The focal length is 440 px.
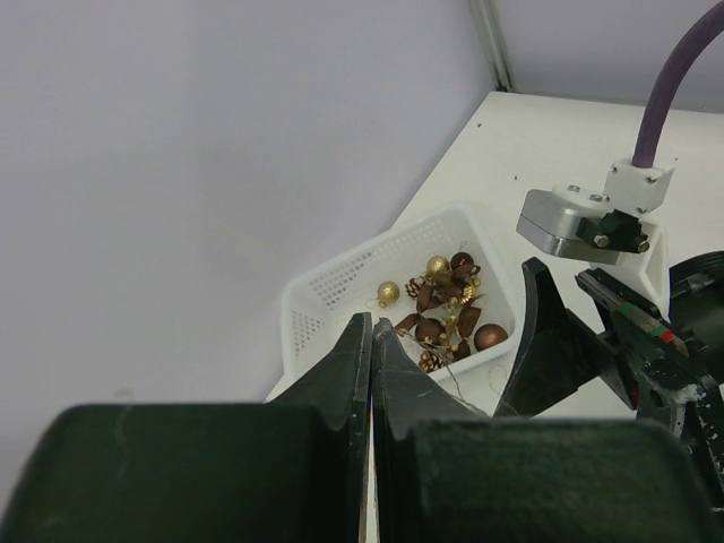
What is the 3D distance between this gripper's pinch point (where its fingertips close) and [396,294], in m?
0.60

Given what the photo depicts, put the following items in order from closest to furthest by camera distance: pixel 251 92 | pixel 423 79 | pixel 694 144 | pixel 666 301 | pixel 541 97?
pixel 666 301
pixel 251 92
pixel 694 144
pixel 423 79
pixel 541 97

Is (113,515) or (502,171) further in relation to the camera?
(502,171)

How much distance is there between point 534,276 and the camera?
0.894 feet

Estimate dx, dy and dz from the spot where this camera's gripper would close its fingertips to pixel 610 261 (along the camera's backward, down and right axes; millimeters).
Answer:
(-54, -24, 112)

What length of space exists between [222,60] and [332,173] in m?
0.24

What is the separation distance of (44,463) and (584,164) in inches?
32.63

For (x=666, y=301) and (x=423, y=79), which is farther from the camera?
(x=423, y=79)

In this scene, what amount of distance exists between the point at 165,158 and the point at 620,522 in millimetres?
611

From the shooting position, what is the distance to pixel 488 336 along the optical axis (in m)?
0.61

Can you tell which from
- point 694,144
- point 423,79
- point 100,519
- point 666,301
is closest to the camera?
point 100,519

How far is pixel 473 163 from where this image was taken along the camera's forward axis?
2.814 ft

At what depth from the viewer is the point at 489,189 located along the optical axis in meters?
0.81

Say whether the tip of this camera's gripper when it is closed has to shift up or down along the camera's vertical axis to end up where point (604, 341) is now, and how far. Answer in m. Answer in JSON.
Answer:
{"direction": "down", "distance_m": 0.022}

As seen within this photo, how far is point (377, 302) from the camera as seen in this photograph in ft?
2.57

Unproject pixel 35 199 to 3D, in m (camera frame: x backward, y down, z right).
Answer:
(-0.476, -0.079, -0.362)

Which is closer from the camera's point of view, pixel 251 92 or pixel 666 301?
pixel 666 301

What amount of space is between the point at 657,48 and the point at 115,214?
83.7cm

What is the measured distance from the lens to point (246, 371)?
2.492 feet

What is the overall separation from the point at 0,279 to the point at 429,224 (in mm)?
558

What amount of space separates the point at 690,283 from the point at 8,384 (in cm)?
67.3

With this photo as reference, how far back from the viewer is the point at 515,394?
0.30 meters

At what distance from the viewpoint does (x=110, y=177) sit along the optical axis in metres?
0.52

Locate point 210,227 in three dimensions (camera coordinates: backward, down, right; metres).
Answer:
(-0.626, -0.063, -0.222)

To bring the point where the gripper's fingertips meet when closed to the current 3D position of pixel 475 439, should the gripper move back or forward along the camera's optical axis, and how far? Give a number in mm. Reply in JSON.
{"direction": "back", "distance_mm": 117}

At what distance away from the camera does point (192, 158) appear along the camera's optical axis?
575 mm

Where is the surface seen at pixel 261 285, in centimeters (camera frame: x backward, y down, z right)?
(-72.2, 2.2, -17.3)
